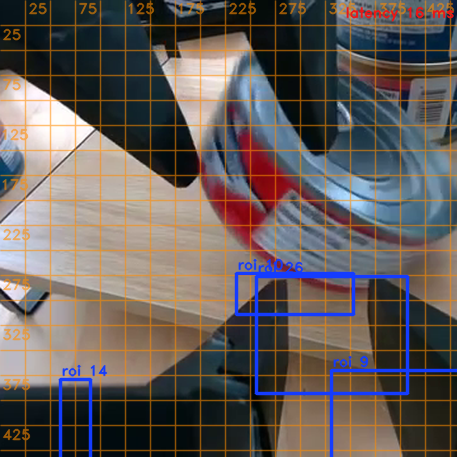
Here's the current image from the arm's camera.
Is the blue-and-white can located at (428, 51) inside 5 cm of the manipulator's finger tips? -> no
